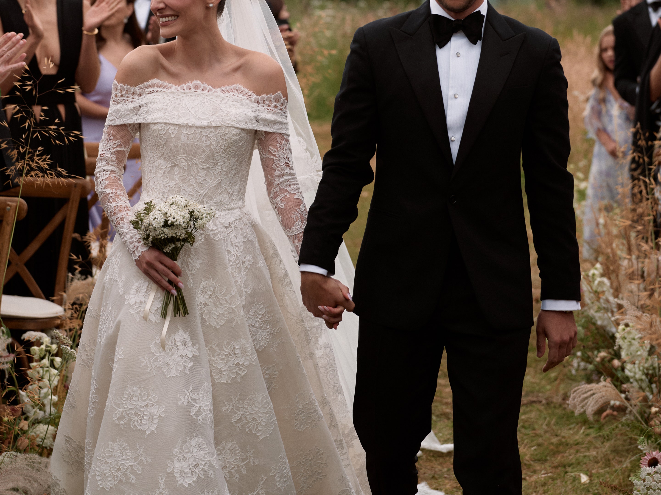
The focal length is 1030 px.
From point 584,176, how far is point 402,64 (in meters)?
7.98

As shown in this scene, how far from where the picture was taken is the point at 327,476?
388 cm

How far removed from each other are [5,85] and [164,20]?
1354 mm

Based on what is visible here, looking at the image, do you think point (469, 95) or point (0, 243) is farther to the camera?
point (0, 243)

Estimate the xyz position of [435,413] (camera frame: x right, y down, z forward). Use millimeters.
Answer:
(634, 1004, 6257)

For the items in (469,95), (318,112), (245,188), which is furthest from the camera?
(318,112)

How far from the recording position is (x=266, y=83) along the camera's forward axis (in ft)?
12.8

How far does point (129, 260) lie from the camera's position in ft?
12.2

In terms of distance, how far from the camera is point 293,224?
394 centimetres

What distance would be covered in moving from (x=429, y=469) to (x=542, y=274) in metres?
2.12

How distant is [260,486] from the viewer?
3.68 meters

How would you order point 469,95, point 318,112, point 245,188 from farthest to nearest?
point 318,112
point 245,188
point 469,95

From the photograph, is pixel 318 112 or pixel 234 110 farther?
pixel 318 112

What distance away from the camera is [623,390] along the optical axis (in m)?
5.84

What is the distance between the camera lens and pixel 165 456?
11.3 feet

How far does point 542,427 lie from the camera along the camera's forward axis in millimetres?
5889

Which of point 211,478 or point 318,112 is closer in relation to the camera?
point 211,478

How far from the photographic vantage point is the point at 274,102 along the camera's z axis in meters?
3.90

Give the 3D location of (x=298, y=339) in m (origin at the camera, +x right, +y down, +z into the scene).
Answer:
(-0.13, 0.36, 4.04)

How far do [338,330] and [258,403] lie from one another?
3.29 ft

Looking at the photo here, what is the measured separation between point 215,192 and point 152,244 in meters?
0.37

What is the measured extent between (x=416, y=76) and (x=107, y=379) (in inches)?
59.9

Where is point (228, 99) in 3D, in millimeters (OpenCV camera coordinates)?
(-381, -552, 3814)
